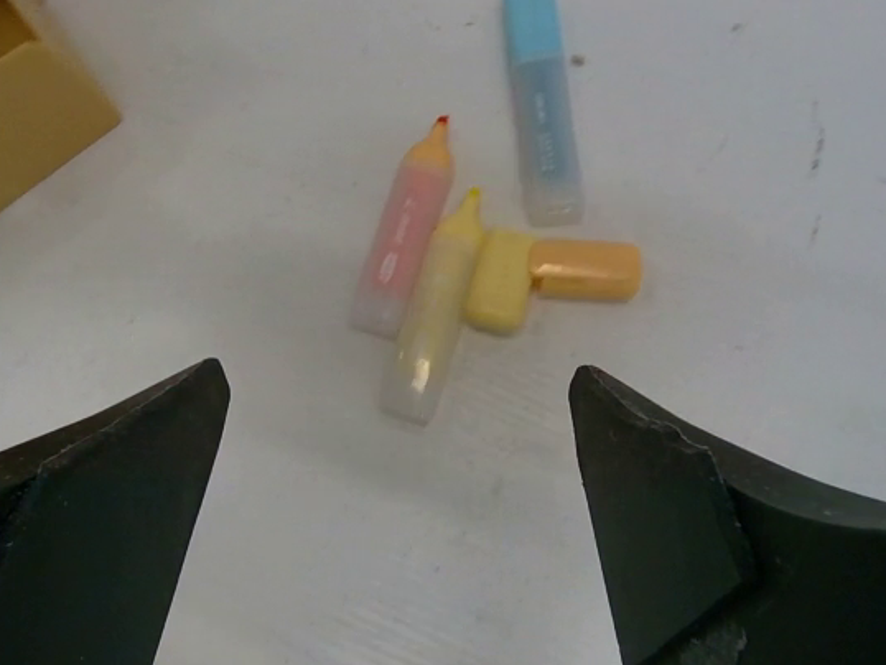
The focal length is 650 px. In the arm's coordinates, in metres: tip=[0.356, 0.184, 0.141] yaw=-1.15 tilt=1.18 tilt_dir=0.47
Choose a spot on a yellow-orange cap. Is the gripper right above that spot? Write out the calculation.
Yellow-orange cap: at (567, 267)
Going straight down, the gripper lands at: (447, 433)
Gap right in the picture ≈ 0.051 m
Gap up in the picture ≈ 0.064 m
Picture right, in the arm's axes = (cos(yaw), sin(yaw)) = (cos(-1.15), sin(-1.15)) = (0.408, -0.913)
Picture up, in the arm's axes = (-sin(yaw), cos(yaw)) = (0.913, 0.408)
Move = gap right × picture right + gap up × picture up = 0.051 × (0.408, -0.913) + 0.064 × (0.913, 0.408) = (0.079, -0.020) m
Target = tip + move = (0.356, 0.184) + (0.079, -0.020) = (0.435, 0.164) m
Distance to move = √(0.079² + (-0.020)²) = 0.081 m
Lined up (within 0.02 m)? 0.081 ≥ 0.02, so no
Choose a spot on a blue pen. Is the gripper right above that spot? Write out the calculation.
Blue pen: at (552, 191)
Going straight down, the gripper lands at: (447, 433)
Gap right in the picture ≈ 0.047 m
Gap up in the picture ≈ 0.100 m
Picture right, in the arm's axes = (cos(yaw), sin(yaw)) = (cos(-1.15), sin(-1.15)) = (0.408, -0.913)
Picture up, in the arm's axes = (-sin(yaw), cos(yaw)) = (0.913, 0.408)
Move = gap right × picture right + gap up × picture up = 0.047 × (0.408, -0.913) + 0.100 × (0.913, 0.408) = (0.110, -0.002) m
Target = tip + move = (0.356, 0.184) + (0.110, -0.002) = (0.466, 0.182) m
Distance to move = √(0.110² + (-0.002)²) = 0.110 m
Lined up (within 0.02 m)? 0.110 ≥ 0.02, so no
